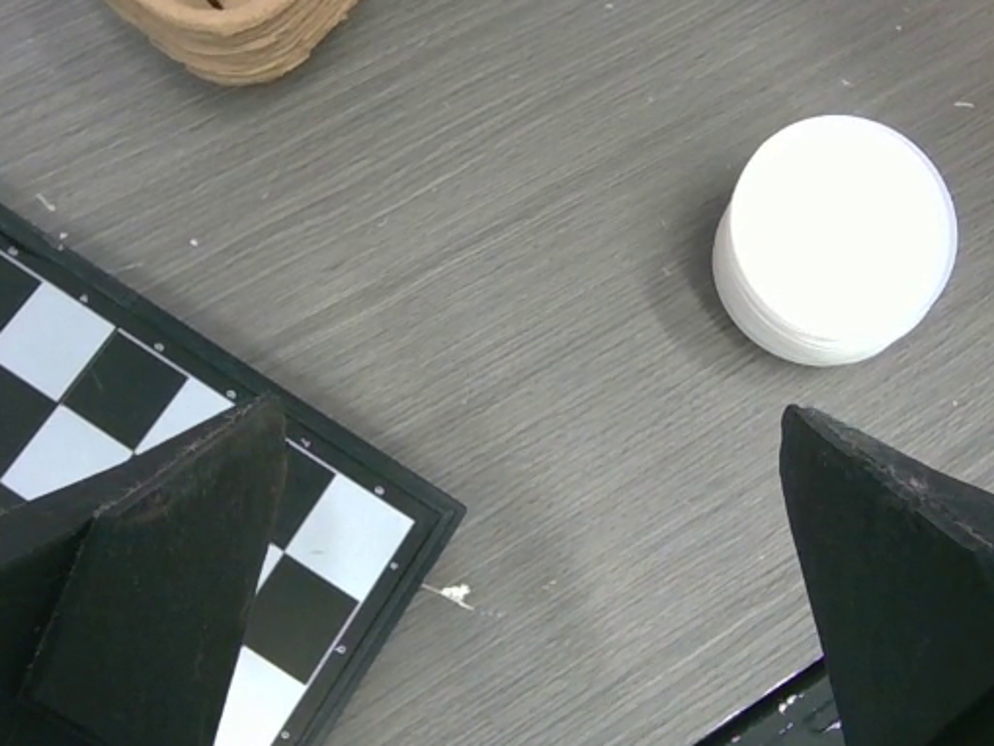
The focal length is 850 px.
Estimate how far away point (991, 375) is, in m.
0.39
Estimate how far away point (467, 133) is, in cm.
39.1
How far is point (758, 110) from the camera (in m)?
0.41
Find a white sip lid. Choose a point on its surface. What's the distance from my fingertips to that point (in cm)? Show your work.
Where the fingertips would meet: pixel (530, 417), depth ≈ 14.9 cm
White sip lid: pixel (834, 250), depth ≈ 33.2 cm
Forward = object depth − fingertip depth = 33.2 − 14.9 = 18.3 cm
Right of the fingertips ≈ 11.7 cm
Down from the fingertips ≈ -4.3 cm
Total distance = √(forward² + right² + down²) = √(18.3² + 11.7² + (-4.3)²) = 22.1 cm
